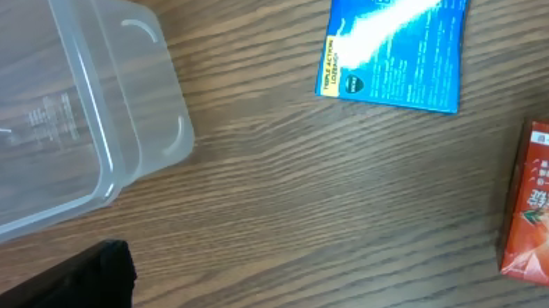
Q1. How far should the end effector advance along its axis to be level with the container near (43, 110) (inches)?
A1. 9.2 in in the pointing direction.

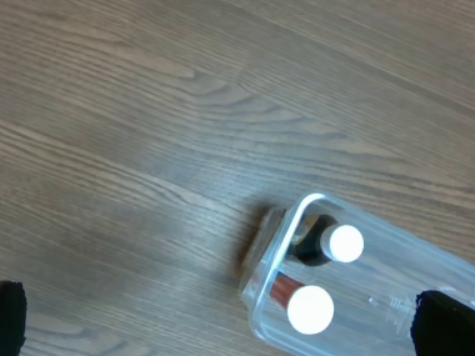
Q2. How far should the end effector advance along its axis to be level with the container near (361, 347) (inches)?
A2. 9.3 in in the pointing direction.

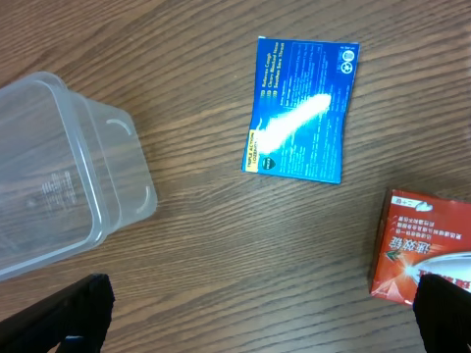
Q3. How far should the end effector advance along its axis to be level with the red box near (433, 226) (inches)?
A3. 5.0 in in the pointing direction.

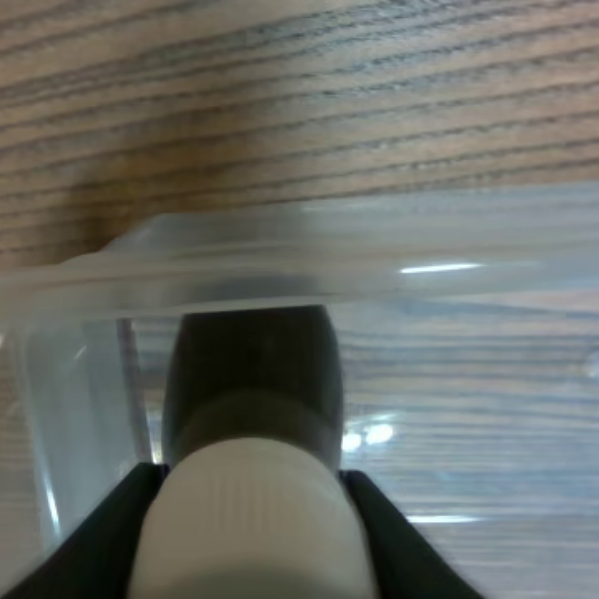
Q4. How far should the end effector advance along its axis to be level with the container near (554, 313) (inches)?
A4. 3.0 in in the pointing direction.

